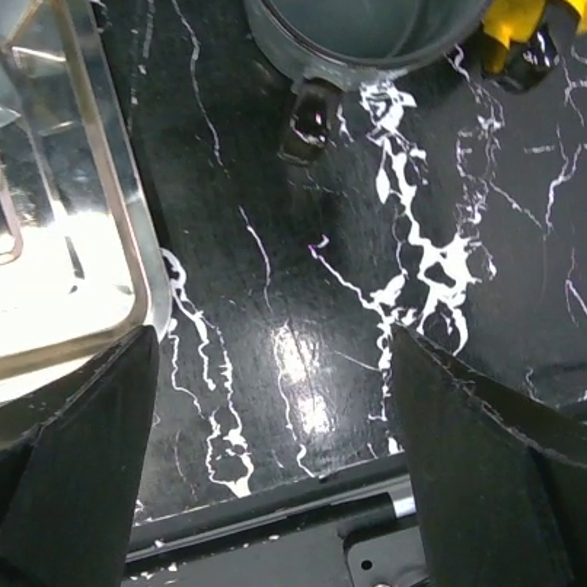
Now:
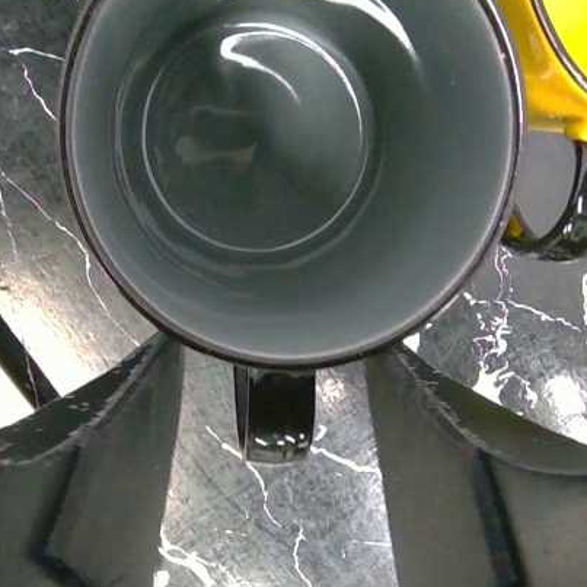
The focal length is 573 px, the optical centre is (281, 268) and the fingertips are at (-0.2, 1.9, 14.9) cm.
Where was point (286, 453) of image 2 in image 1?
[309, 150]
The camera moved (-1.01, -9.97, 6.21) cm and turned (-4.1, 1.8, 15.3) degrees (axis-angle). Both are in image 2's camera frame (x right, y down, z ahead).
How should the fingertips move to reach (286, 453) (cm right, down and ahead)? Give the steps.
In image 1: (309, 150)
Lens distortion: small
Corrected for the turn = (309, 150) rotated by (4.1, -1.8, -15.3) degrees = (253, 106)
Disparity in y = 106 − 453 = -347 px
Pixels from centre = 106 − 268 = -162 px
Depth = (focal length × move down − pixels from centre × move ahead) ÷ disparity = (573 × (-9.97) − (-162) × 6.21) ÷ (-347) = (-5712.81 − (-1006.02)) ÷ (-347) = -4706.79 ÷ (-347) = 13.6 cm
Right of the camera = (x − centre x) × depth ÷ focal length = (286 − 281) × 13.6 ÷ 573 = 0.1 cm
Down from the camera = (y − centre y) × depth ÷ focal length = (453 − 268) × 13.6 ÷ 573 = 4.4 cm
Offset = (right, down, depth) − fingertips = (0.1, 4.4, 13.6) − (-0.2, 1.9, 14.9) = (0.3, 2.5, -1.3) cm
Would closing now pinch that exact spot? maybe
